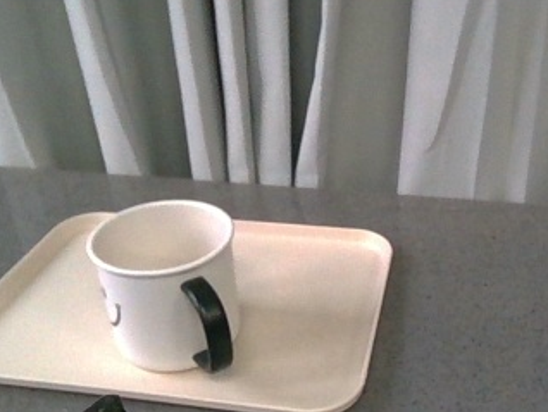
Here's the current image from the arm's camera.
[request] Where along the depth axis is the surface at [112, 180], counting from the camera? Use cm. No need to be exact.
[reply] 77
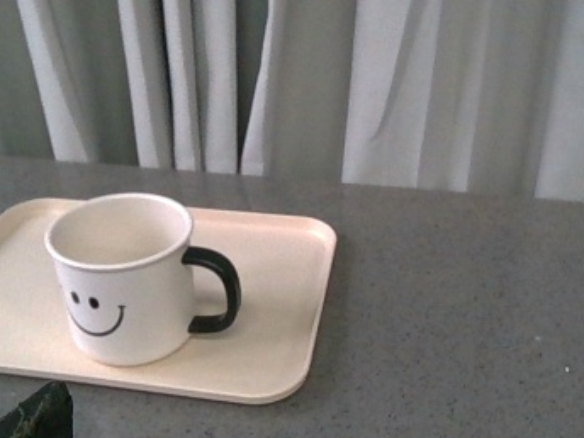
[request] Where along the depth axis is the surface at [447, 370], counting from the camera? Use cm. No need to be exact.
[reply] 45
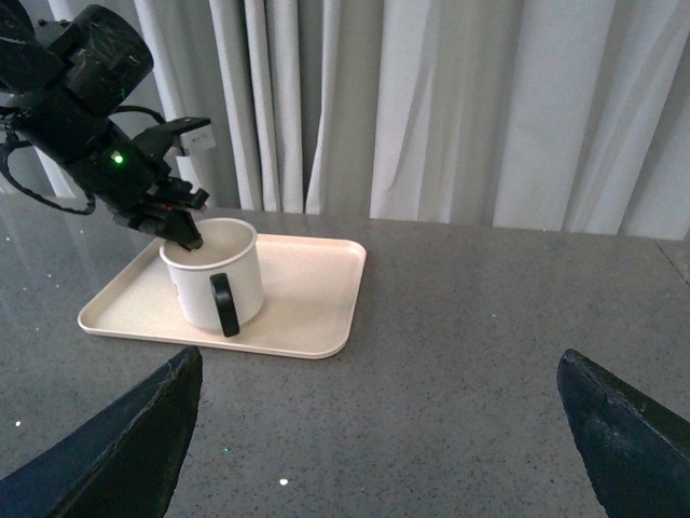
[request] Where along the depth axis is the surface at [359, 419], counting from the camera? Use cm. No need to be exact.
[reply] 37
